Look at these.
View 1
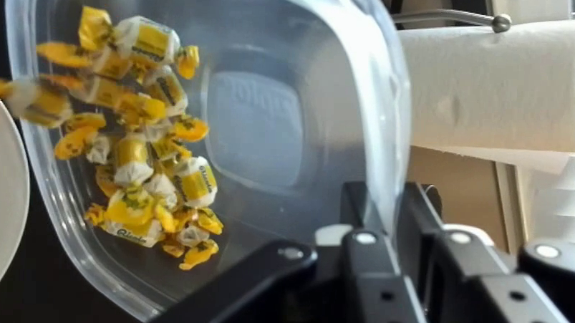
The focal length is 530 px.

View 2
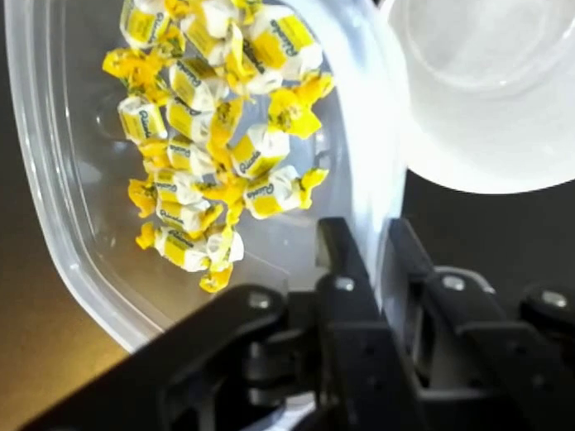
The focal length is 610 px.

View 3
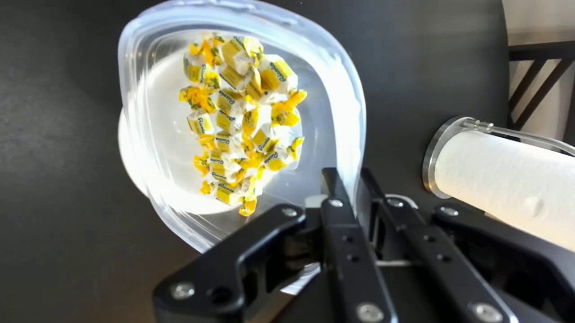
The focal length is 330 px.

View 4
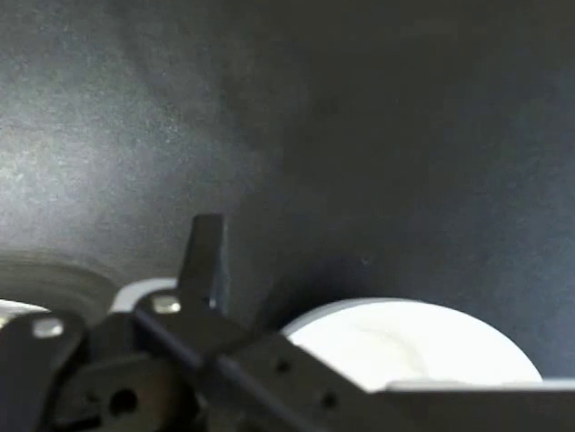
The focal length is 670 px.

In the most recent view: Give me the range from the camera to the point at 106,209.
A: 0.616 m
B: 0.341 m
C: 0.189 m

B

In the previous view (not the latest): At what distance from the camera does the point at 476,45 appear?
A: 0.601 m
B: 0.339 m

A

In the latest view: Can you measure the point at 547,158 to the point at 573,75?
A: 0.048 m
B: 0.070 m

A

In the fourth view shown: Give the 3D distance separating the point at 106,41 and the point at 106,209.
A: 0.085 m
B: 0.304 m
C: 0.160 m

A

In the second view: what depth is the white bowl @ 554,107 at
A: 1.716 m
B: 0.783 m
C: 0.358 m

C

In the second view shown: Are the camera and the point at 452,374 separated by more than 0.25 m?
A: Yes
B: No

B

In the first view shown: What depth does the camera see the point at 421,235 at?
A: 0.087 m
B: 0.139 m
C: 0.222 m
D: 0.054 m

B

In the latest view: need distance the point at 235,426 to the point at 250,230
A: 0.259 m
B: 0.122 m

A

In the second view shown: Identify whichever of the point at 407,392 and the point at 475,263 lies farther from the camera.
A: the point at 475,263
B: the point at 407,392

A

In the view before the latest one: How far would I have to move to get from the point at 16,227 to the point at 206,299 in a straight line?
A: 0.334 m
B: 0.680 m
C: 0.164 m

A

